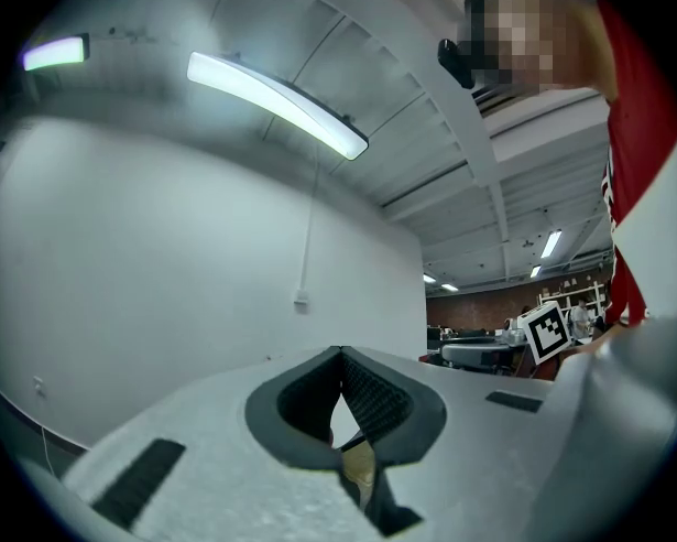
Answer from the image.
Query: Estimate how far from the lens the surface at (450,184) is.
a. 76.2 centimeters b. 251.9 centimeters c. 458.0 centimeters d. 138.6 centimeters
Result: d.
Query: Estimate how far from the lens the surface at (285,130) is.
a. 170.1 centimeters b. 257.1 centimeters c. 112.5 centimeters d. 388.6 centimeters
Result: c.
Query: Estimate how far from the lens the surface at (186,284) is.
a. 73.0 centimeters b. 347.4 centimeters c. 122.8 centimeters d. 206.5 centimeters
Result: a.
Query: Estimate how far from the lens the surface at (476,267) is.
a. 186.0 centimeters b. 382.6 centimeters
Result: b.
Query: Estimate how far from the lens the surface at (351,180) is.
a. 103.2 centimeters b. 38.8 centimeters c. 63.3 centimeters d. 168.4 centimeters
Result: d.
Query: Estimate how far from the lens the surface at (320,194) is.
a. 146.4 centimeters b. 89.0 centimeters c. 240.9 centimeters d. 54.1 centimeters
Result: a.
